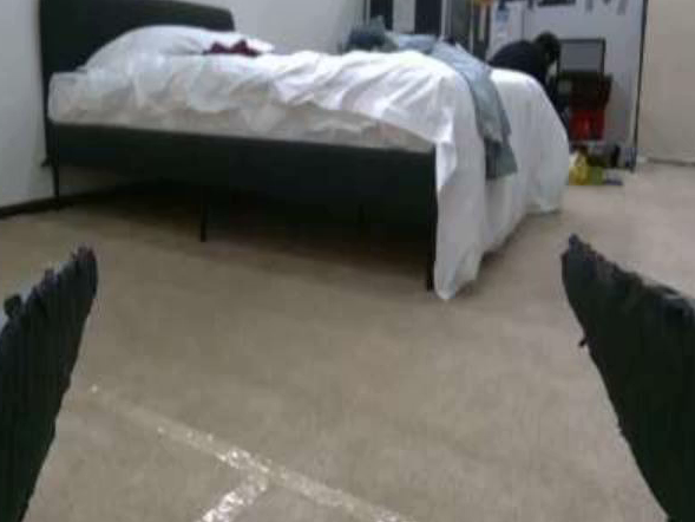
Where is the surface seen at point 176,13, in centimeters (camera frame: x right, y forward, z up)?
(-104.5, 341.0, 112.5)

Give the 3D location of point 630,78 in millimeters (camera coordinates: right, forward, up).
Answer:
(2286, 4966, 1113)

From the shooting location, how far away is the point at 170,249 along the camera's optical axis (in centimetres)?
224.0

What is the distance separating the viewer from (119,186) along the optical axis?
315.7cm

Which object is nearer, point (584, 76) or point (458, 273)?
point (458, 273)

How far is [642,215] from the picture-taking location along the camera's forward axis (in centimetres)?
316.3

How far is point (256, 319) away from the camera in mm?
1615

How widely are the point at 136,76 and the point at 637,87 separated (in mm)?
4041

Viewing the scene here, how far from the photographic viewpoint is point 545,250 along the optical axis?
2.38 metres

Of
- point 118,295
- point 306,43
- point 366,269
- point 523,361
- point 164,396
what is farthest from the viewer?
point 306,43

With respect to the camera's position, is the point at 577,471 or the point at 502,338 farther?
the point at 502,338

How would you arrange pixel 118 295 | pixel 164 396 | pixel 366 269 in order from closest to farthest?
pixel 164 396 → pixel 118 295 → pixel 366 269

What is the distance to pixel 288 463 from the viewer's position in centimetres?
101.7

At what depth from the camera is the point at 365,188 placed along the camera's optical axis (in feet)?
6.53

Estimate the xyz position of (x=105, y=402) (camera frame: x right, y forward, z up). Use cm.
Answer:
(-51.5, 116.9, -22.6)

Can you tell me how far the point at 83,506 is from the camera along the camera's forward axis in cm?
87.4

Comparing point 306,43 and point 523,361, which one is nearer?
point 523,361

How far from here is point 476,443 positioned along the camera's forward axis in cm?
111.5

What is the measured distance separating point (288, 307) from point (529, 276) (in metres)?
0.89

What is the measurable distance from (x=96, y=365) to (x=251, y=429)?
1.496 feet

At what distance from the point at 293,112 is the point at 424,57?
0.47m

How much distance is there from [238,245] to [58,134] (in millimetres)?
1113

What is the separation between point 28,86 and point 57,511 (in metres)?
2.28
